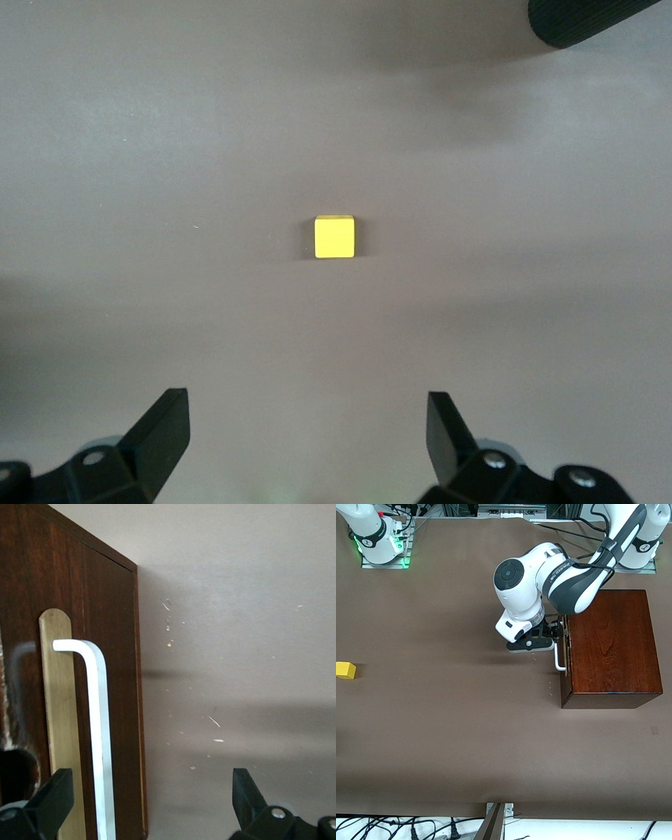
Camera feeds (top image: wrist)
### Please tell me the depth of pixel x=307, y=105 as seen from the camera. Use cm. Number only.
52.5

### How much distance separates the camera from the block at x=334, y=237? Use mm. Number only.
515

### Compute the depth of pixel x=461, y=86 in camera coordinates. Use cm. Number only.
52.0

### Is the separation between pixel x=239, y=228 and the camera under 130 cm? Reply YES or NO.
YES.

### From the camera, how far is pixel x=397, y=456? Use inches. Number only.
25.2

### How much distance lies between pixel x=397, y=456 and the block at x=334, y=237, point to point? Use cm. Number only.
37.7

